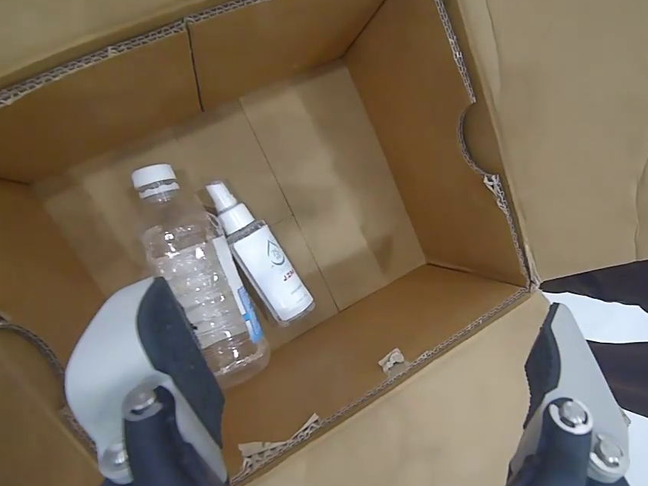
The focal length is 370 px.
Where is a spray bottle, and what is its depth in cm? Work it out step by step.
Pixel: (265, 265)
Endpoints: (214, 181), (298, 317)
Size in pixels = √((298 - 214)² + (317 - 181)²) = 160 px
Actual size ≈ 13.8 cm
Depth = focal length × actual size / size in pixels = 370 × 13.8 / 160 = 31.9 cm
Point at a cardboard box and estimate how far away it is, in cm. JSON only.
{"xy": [388, 111], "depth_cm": 32.6}
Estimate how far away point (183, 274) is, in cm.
28.5
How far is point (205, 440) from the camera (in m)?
0.08
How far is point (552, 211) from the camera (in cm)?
25.1
